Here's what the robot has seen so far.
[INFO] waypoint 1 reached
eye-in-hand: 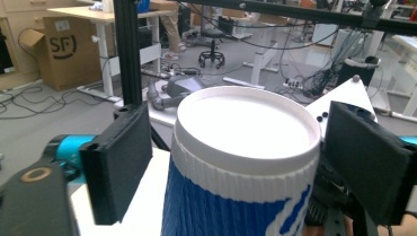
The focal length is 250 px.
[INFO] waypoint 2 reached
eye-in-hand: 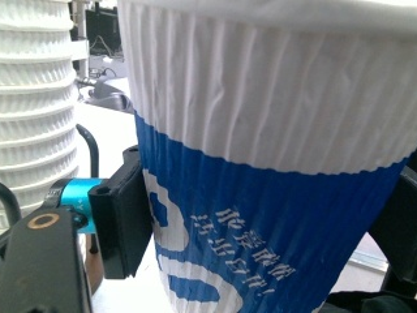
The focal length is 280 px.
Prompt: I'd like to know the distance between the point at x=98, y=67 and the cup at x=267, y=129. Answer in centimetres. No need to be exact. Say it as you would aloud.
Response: three hundred twenty-six centimetres

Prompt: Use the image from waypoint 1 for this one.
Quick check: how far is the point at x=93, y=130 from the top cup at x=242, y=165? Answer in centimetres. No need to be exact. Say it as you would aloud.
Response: one hundred ninety-five centimetres

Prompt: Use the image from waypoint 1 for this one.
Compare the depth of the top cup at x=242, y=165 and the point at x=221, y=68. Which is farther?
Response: the point at x=221, y=68

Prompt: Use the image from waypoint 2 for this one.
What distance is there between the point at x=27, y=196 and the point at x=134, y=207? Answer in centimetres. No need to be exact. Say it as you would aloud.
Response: thirteen centimetres

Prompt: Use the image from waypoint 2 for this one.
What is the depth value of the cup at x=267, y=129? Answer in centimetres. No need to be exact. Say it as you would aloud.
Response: five centimetres

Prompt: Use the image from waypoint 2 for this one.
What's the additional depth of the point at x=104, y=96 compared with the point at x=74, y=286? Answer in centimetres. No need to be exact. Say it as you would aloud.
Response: one hundred ninety centimetres

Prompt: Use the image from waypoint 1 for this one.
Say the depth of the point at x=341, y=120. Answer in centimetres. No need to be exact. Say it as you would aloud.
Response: nine centimetres

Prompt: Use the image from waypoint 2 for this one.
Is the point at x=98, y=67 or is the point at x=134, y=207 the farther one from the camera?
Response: the point at x=98, y=67

